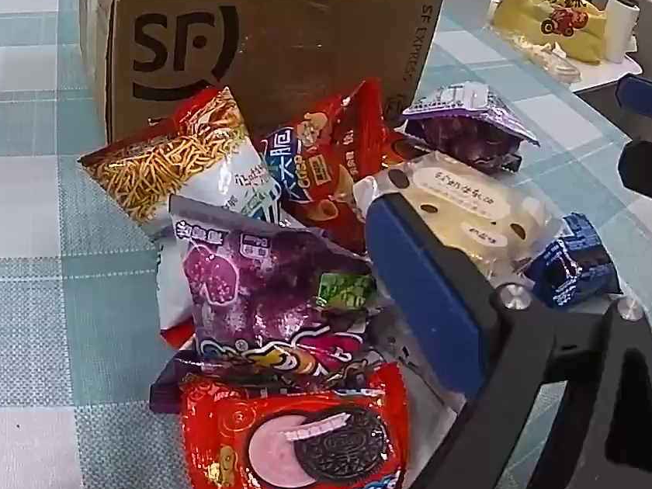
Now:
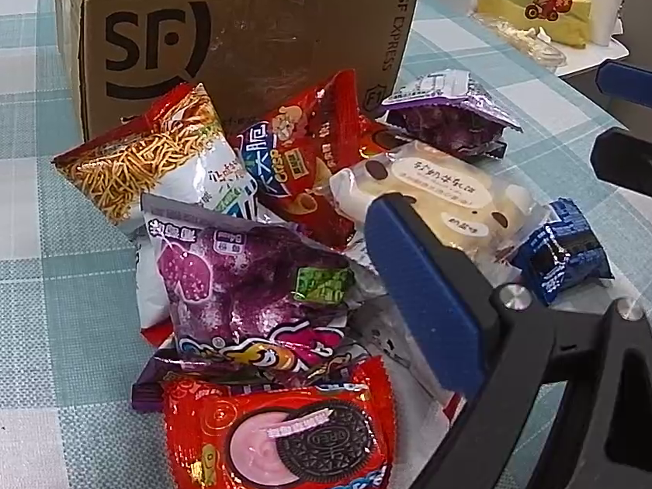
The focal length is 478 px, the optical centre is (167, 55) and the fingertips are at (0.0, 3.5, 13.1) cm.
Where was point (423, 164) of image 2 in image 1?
[444, 174]
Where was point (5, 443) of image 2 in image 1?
[18, 441]
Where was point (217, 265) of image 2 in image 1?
[243, 269]
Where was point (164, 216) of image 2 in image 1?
[192, 218]
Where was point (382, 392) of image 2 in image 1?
[397, 398]
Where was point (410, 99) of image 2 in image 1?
[431, 110]
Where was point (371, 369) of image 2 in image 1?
[387, 375]
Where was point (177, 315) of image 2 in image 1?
[200, 317]
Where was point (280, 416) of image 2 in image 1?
[298, 419]
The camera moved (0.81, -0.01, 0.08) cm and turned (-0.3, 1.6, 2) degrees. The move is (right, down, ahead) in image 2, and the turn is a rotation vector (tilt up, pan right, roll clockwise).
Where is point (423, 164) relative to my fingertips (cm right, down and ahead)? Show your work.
Match in image 1: (444, 174)
Lens distortion: too large to triangulate
Depth ≈ 21.5 cm
Right of the camera ≈ 13.1 cm
Down from the camera ≈ 5.6 cm
Offset = (right, down, depth) - fingertips = (13.1, 5.6, 21.5) - (0.0, 3.5, 13.1) = (13.1, 2.1, 8.4) cm
Would closing now pinch that exact spot? no
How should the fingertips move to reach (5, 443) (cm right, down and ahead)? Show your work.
Match in image 1: (18, 441)
Lens distortion: too large to triangulate
Depth ≈ 14.4 cm
Right of the camera ≈ -6.9 cm
Down from the camera ≈ 16.6 cm
Offset = (right, down, depth) - fingertips = (-6.9, 16.6, 14.4) - (0.0, 3.5, 13.1) = (-6.9, 13.1, 1.3) cm
Would closing now pinch that exact spot? no
